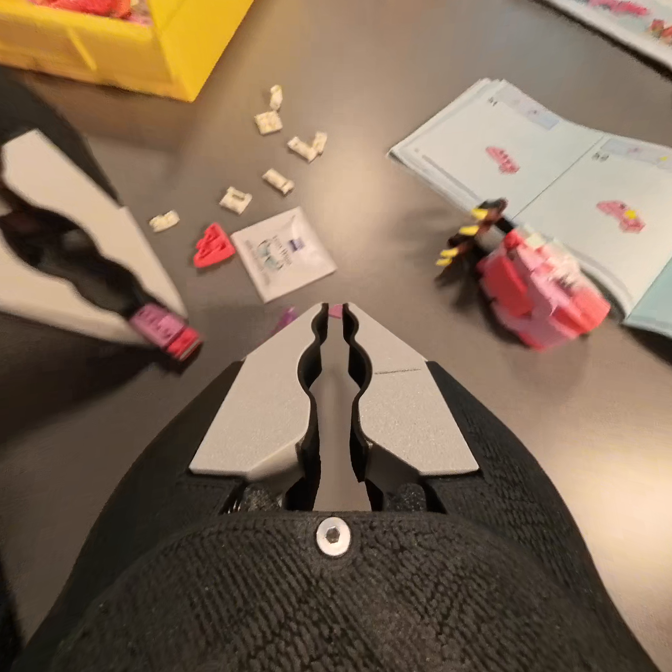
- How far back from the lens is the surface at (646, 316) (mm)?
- Around 178mm.
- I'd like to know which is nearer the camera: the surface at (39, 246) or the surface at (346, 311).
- The surface at (346, 311), I think.
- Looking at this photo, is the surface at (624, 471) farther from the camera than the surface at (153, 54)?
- No
